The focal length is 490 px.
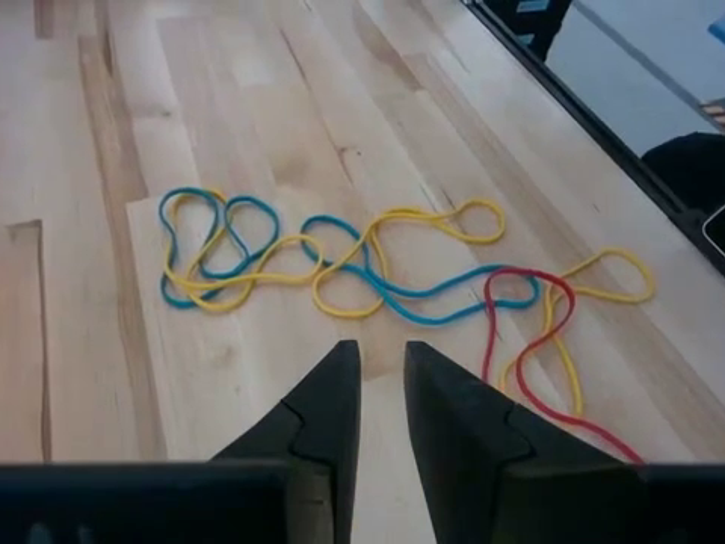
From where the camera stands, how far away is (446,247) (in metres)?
0.282

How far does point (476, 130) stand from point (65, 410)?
299mm

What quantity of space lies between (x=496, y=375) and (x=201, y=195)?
188mm

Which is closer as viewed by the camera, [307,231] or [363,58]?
[307,231]

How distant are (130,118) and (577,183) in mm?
296

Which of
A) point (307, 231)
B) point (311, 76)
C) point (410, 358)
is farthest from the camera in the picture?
point (311, 76)

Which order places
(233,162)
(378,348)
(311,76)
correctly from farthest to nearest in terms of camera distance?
(311,76)
(233,162)
(378,348)

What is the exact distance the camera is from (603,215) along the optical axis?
31.4cm

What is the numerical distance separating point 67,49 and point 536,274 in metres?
0.359

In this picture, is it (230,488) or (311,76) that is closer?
(230,488)

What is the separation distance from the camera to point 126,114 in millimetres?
314

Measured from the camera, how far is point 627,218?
1.034 feet

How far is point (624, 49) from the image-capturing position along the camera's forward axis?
7.028 ft

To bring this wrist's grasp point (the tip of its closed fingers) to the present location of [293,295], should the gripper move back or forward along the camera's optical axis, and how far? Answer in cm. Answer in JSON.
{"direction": "forward", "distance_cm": 14.0}

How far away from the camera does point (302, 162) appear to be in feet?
1.010

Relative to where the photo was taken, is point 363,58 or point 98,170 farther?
point 363,58

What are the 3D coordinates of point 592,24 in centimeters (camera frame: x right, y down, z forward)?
(103.8, -111.6, 225.2)

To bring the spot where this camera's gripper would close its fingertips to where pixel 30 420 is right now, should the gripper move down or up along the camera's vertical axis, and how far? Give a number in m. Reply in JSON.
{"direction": "down", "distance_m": 0.043}

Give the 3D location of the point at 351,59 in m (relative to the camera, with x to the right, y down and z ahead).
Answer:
(-0.009, -0.165, 0.381)

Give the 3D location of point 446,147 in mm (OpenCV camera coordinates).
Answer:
(56, -84, 333)

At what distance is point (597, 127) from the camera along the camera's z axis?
1.207 ft

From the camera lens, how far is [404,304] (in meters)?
0.256

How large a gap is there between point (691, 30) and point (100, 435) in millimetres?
2791

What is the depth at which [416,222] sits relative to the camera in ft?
0.951

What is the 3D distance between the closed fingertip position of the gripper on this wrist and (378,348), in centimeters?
13.0

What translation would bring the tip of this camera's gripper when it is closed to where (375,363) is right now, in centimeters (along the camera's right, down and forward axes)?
(0.1, 2.3, 12.4)

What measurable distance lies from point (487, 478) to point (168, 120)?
0.316 metres
